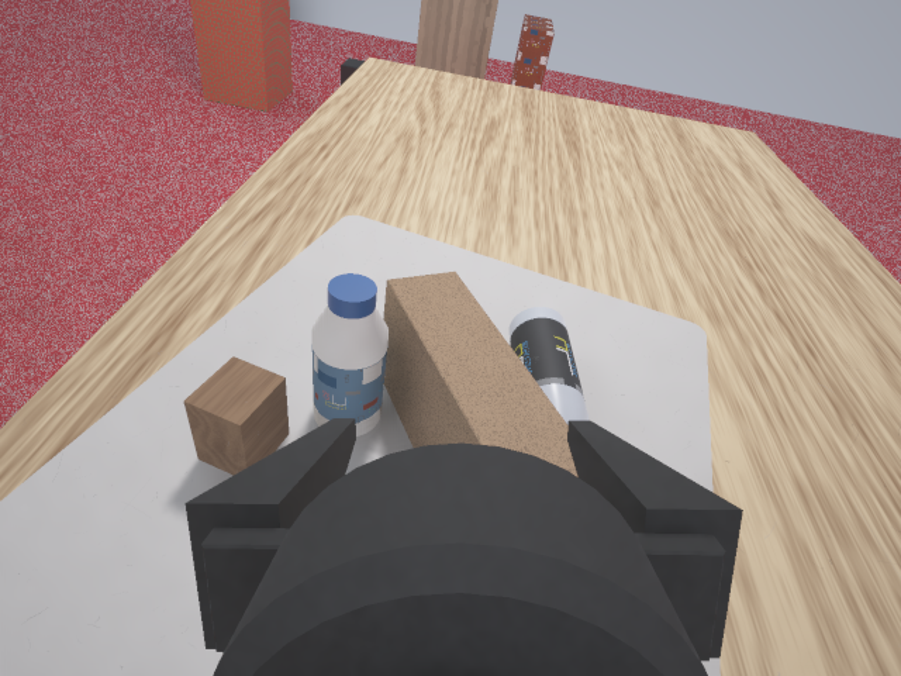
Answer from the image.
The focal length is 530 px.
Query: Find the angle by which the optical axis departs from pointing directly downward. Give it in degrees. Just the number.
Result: 50
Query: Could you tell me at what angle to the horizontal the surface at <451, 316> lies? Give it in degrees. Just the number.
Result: 0
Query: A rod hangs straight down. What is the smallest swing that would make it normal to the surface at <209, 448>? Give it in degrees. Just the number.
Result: 90
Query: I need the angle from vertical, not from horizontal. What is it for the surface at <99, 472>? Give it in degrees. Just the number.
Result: 90
